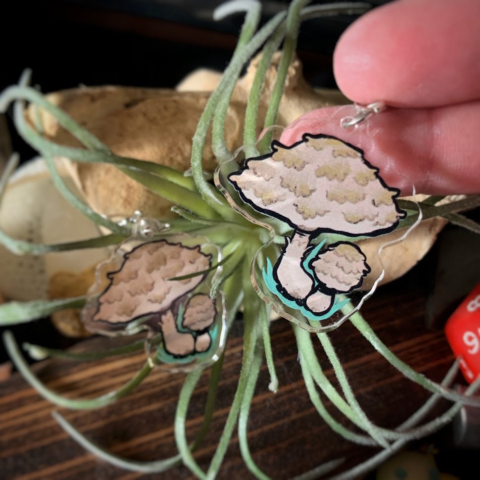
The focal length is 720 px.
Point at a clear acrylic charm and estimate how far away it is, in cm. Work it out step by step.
Location: (314, 224)
Edges: (303, 135), (328, 329)
Size in the image = √((328 - 303)² + (329 - 135)²) = 196 px
Actual size ≈ 3.1 cm
Distance from the camera = focal length × actual size / size in the image = 720 × 3.1 / 196 = 11.4 cm
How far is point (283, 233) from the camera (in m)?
0.12
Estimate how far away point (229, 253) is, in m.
0.14
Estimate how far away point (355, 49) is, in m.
0.12
